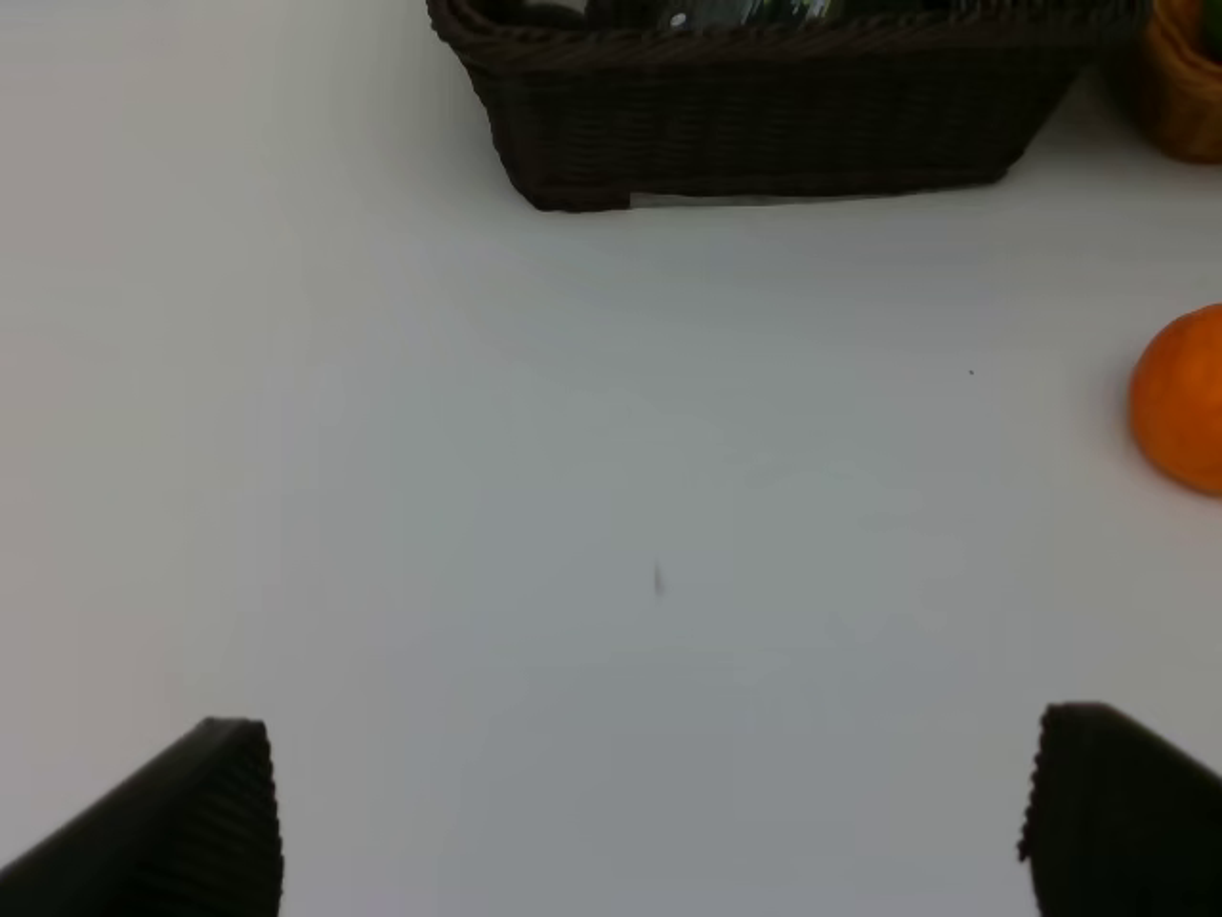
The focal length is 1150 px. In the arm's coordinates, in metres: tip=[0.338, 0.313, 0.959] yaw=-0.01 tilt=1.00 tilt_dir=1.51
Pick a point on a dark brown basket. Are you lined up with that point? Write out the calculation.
Dark brown basket: at (927, 100)
Spot straight below the gripper: below the image
Error right in the image ≈ 0.147 m
Error up in the image ≈ 0.366 m
Image right, in the arm's axes = (cos(yaw), sin(yaw)) = (cos(-0.01), sin(-0.01)) = (1.000, -0.010)
Image up, in the arm's axes = (-sin(yaw), cos(yaw)) = (0.010, 1.000)
Move = error right × image right + error up × image up = 0.147 × (1.000, -0.010) + 0.366 × (0.010, 1.000) = (0.151, 0.365) m
New position = tip + move = (0.338, 0.313) + (0.151, 0.365) = (0.489, 0.678) m
Distance to move = √(0.151² + 0.365²) = 0.395 m
Lined up (within 0.02 m)? 0.395 ≥ 0.02, so no
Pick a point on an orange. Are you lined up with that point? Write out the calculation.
Orange: at (1177, 377)
Spot straight below the gripper: below the image
Error right in the image ≈ 0.229 m
Error up in the image ≈ 0.233 m
Image right, in the arm's axes = (cos(yaw), sin(yaw)) = (cos(-0.01), sin(-0.01)) = (1.000, -0.010)
Image up, in the arm's axes = (-sin(yaw), cos(yaw)) = (0.010, 1.000)
Move = error right × image right + error up × image up = 0.229 × (1.000, -0.010) + 0.233 × (0.010, 1.000) = (0.231, 0.231) m
New position = tip + move = (0.338, 0.313) + (0.231, 0.231) = (0.569, 0.544) m
Distance to move = √(0.231² + 0.231²) = 0.327 m
Lined up (within 0.02 m)? 0.327 ≥ 0.02, so no
